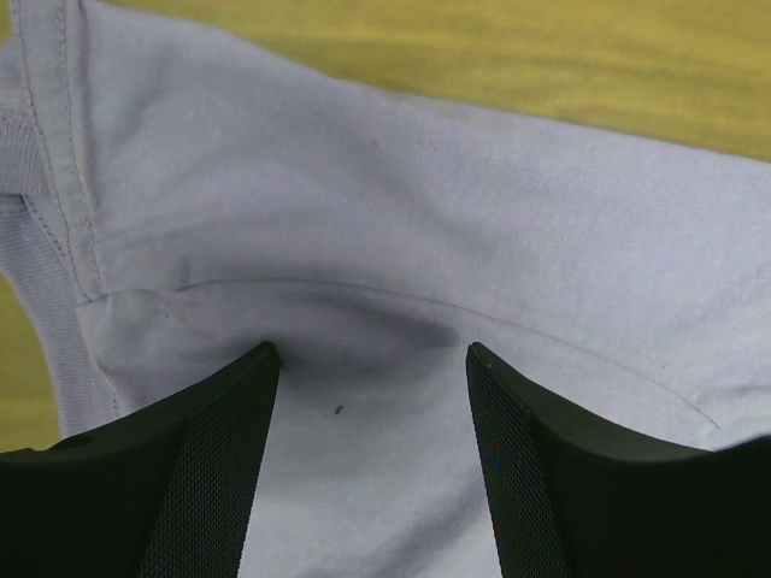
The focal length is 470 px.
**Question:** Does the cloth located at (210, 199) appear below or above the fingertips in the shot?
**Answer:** The cloth located at (210, 199) appears above the fingertips in the shot.

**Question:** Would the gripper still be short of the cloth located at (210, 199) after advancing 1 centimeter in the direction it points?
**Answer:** Yes.

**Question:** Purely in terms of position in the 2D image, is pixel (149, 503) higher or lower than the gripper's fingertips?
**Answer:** In the 2D image, pixel (149, 503) appears lower than the gripper's fingertips.

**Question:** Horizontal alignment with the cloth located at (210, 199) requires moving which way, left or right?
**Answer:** In this image, the cloth located at (210, 199) sits on the gripper's left.

